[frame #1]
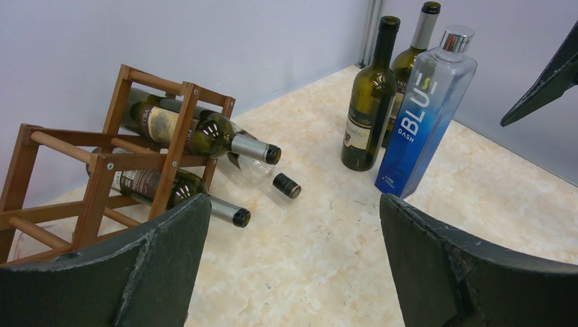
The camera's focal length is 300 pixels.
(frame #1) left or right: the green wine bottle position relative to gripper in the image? left
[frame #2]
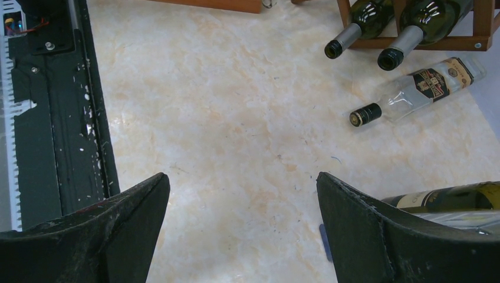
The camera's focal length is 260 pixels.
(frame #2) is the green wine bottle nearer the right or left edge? right
